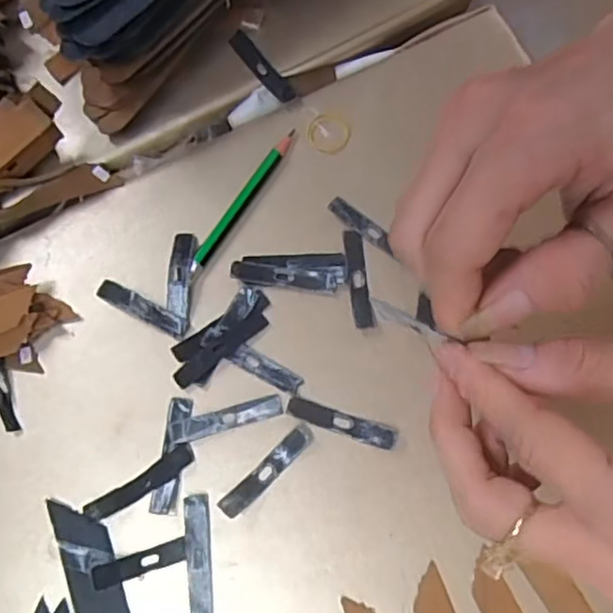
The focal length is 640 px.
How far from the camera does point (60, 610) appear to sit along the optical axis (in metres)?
0.284

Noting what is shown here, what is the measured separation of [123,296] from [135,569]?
5.04 inches

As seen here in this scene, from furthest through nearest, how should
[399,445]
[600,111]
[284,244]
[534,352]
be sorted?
[284,244], [399,445], [534,352], [600,111]

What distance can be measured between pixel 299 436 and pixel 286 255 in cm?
9.3

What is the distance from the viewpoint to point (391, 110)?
0.350m

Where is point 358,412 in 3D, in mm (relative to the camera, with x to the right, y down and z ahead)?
(25, 51, 307)

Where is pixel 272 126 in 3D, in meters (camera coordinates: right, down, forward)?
(-0.019, -0.100, 0.354)

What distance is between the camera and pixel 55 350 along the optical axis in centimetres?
32.0

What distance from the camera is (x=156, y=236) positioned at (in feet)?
1.101

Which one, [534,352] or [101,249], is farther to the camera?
[101,249]

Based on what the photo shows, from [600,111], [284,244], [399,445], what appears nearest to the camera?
[600,111]

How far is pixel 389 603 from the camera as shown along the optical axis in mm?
282

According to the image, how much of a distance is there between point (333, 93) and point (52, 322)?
19.4 cm

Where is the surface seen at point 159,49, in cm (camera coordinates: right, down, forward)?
(-7.5, -13.2, 32.7)

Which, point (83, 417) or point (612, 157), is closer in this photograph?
point (612, 157)

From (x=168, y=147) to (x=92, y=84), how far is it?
0.052 m

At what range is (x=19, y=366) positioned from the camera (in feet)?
1.035

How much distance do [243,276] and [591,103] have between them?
0.189 meters

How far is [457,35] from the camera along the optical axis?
0.366 metres

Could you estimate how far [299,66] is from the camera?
1.176ft

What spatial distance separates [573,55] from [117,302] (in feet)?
0.755

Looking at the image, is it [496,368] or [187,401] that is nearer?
[496,368]

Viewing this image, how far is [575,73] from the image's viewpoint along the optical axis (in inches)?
7.19
